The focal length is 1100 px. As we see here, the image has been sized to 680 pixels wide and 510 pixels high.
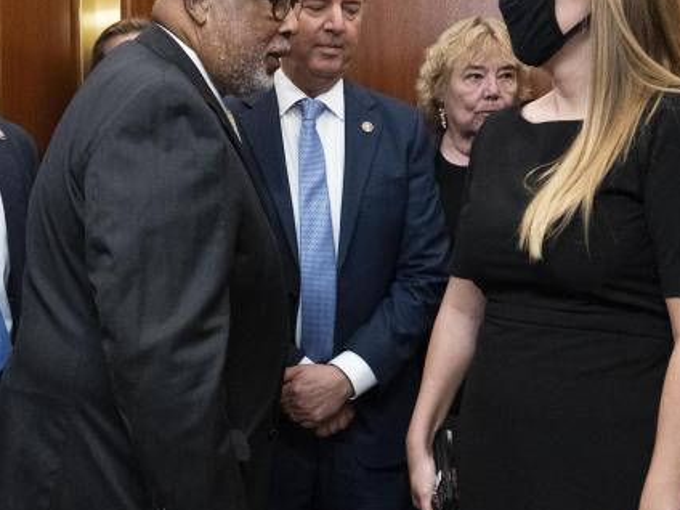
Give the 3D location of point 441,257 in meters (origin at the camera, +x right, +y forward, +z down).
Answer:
(0.21, 2.38, 0.00)

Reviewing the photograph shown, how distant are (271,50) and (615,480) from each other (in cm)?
84

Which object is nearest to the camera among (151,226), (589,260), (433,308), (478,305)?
(151,226)

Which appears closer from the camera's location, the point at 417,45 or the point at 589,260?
the point at 589,260

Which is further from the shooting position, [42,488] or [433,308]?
[433,308]

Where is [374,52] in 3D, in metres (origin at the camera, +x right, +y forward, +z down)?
(0.09, 3.11, -0.57)

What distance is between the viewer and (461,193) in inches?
104

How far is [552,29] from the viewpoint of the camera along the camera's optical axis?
1.73 m

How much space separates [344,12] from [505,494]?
1178 millimetres

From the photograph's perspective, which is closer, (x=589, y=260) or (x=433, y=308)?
(x=589, y=260)

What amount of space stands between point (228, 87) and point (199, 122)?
0.30 m

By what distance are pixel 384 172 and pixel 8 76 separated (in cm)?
108

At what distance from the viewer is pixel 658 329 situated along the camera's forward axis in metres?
1.65

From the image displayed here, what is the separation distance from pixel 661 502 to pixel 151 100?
890 mm

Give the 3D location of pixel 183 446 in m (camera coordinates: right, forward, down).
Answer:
(-0.20, 1.39, 0.24)

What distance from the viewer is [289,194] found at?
2352mm

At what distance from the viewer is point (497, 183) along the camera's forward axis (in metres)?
1.78

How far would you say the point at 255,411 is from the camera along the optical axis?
161cm

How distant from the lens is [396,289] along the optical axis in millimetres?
2376

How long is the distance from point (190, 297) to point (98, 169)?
209 millimetres

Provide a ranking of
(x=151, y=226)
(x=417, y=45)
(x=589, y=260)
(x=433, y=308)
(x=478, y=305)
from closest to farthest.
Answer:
1. (x=151, y=226)
2. (x=589, y=260)
3. (x=478, y=305)
4. (x=433, y=308)
5. (x=417, y=45)

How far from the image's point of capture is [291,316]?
176 cm

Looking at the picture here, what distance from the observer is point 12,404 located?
61.3 inches
